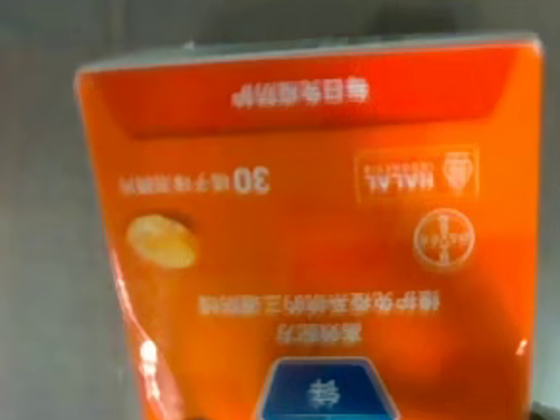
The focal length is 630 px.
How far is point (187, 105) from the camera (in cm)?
7.6
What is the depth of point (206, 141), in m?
0.077
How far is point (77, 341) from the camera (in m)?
0.156
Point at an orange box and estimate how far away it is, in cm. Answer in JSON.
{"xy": [316, 170], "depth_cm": 7.6}
